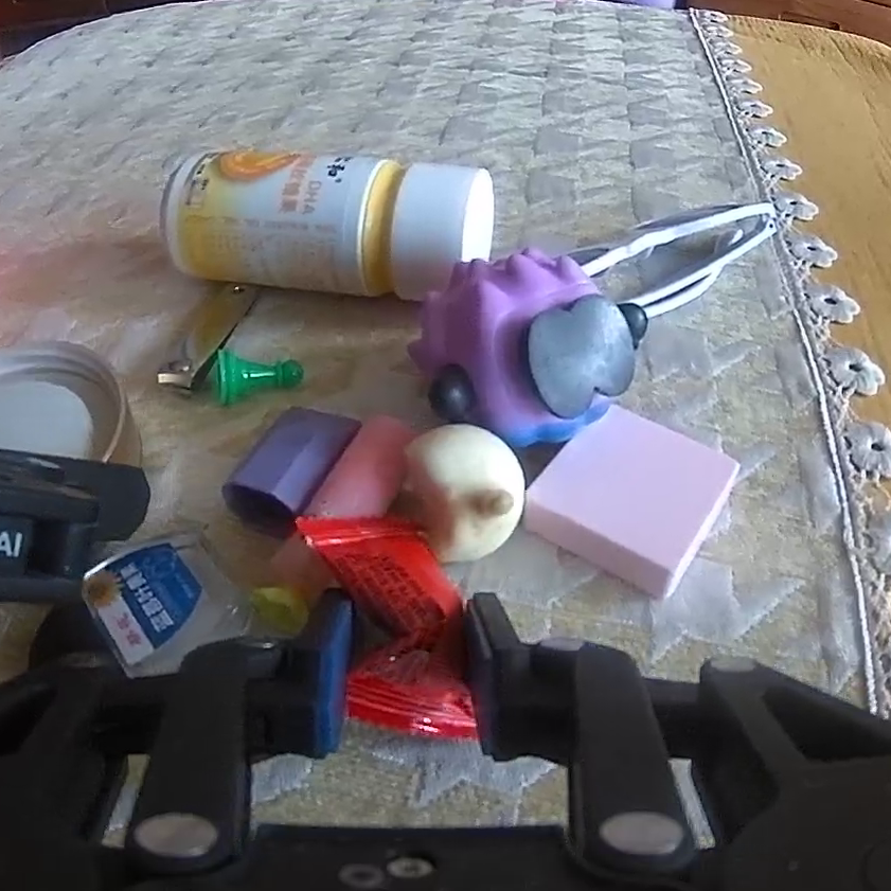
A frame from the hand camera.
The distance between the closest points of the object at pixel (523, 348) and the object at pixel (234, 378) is 4 cm.
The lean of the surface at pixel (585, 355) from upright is 39°.
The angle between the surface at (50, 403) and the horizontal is 11°.
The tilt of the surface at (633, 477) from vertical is 88°.
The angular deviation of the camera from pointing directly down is 43°.
